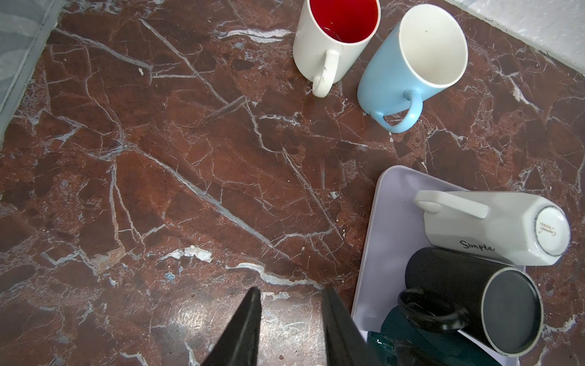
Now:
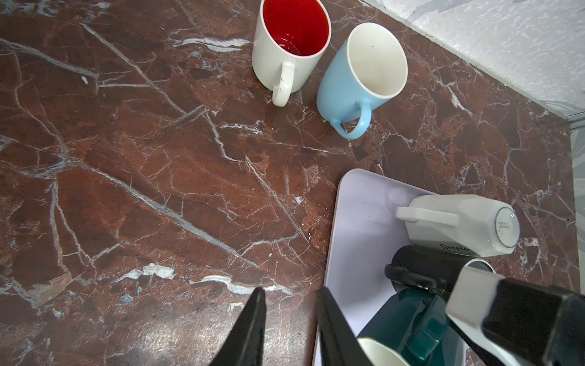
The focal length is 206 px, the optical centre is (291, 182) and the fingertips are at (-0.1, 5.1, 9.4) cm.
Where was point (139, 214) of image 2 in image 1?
[182, 198]
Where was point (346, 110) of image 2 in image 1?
[391, 101]
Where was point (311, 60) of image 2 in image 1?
[355, 49]
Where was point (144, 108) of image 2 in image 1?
[190, 98]
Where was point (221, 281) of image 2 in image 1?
[254, 269]
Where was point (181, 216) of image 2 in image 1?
[220, 203]
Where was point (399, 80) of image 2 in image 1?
[457, 67]
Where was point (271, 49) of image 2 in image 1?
[316, 37]
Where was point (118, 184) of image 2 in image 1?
[166, 169]
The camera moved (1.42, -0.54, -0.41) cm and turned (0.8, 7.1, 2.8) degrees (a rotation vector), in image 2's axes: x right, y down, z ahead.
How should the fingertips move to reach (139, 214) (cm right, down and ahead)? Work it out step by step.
Same point in image 1: (182, 198)
Lens distortion: small
Corrected for the turn = (182, 198) rotated by (-0.8, -7.1, -2.8) degrees = (148, 209)
Shift in x = 148 − 139 = 9 px, too small to triangulate
Estimated depth ≈ 23.0 cm
Right of the camera ≈ -17.1 cm
Down from the camera ≈ 3.4 cm
Offset = (right, down, depth) − fingertips = (-17.1, 3.4, 23.0) − (-0.1, 5.1, 9.4) = (-17.0, -1.7, 13.6) cm
Between the fingers? no
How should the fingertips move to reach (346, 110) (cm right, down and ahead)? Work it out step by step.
Same point in image 1: (391, 101)
Lens distortion: small, but non-square pixels can throw off triangulation
Estimated depth ≈ 26.4 cm
Right of the camera ≈ 7.0 cm
Down from the camera ≈ -8.6 cm
Offset = (right, down, depth) − fingertips = (7.0, -8.6, 26.4) − (-0.1, 5.1, 9.4) = (7.1, -13.7, 17.0) cm
Between the fingers? no
